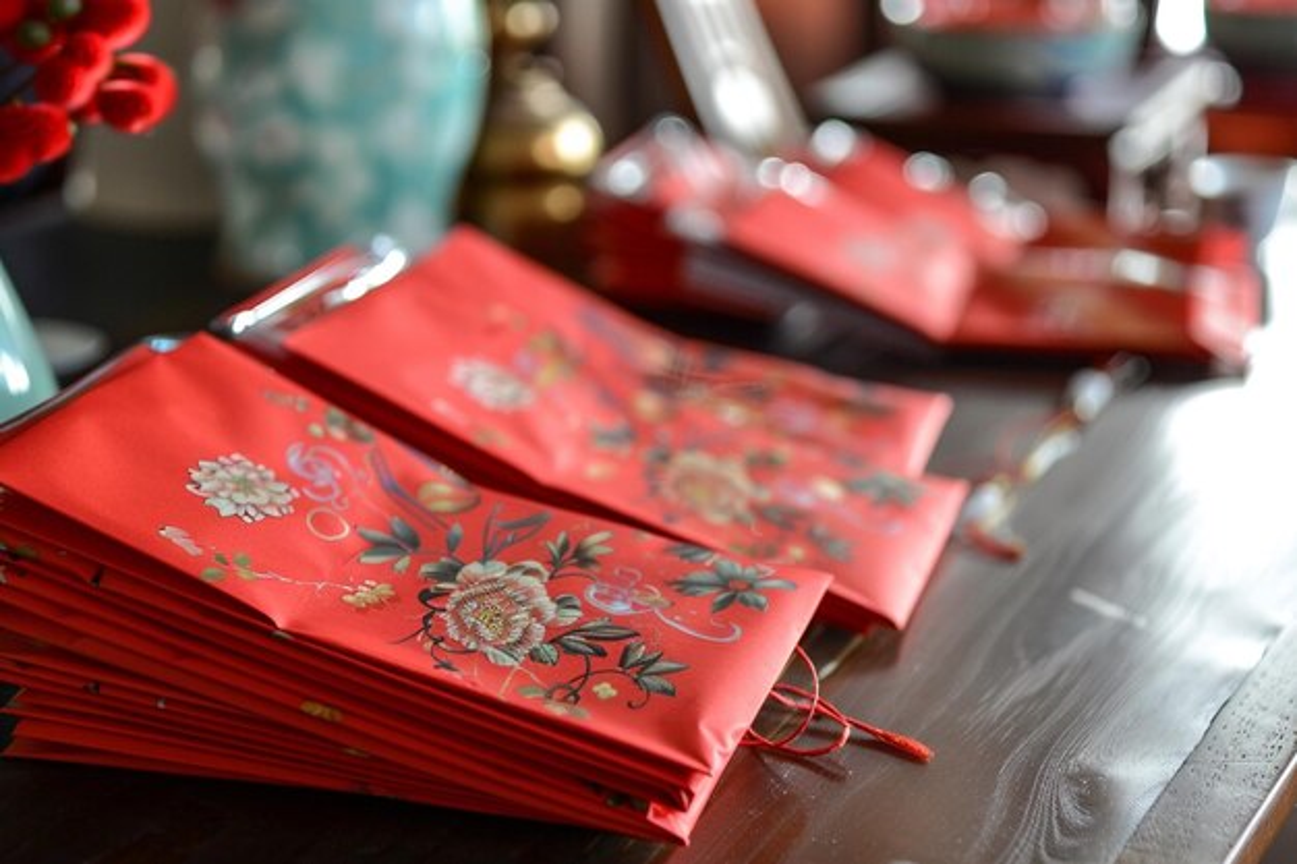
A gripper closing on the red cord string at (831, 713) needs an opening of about 1.8 centimeters.
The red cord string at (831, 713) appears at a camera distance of 53.8 centimeters.
